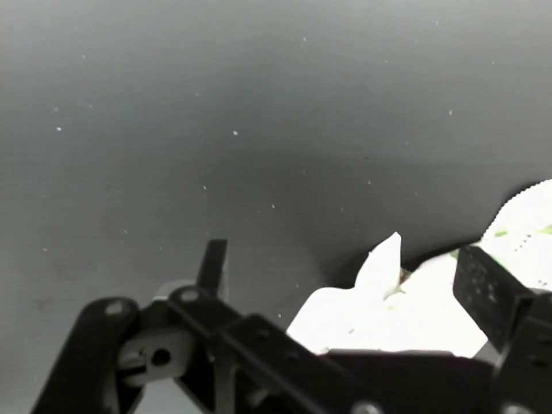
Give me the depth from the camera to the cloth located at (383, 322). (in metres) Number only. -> 0.319
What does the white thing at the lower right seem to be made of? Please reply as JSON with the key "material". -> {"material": "fabric"}
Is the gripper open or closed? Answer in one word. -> Open
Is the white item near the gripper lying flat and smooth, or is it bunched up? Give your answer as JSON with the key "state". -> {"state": "bunched up"}
